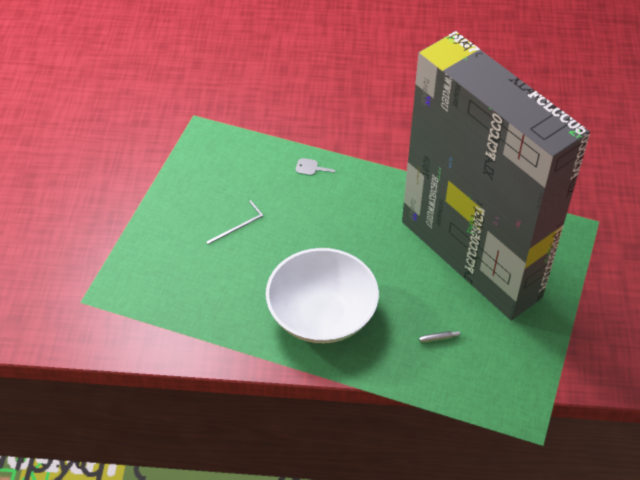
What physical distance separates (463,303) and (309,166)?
288 millimetres

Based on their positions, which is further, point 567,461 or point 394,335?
point 567,461

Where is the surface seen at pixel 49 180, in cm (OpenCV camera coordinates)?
(-35.6, -7.8, 140.8)

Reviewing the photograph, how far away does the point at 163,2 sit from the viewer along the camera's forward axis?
163.5 cm

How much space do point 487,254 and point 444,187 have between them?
9.2cm

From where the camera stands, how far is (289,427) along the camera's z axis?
2063 mm

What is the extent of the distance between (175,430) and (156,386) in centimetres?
84.5

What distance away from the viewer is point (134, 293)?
1294 millimetres

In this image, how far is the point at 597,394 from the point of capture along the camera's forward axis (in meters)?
1.210

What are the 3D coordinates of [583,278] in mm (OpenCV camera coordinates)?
(323, 47, 1311)

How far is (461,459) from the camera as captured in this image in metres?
2.022

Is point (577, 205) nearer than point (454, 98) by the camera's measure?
No

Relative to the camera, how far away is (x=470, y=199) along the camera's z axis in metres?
1.207

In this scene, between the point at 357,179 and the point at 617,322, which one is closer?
the point at 617,322

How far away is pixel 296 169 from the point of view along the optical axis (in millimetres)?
1417

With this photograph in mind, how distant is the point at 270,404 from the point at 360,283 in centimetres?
87.2

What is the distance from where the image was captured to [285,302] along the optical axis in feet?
4.176
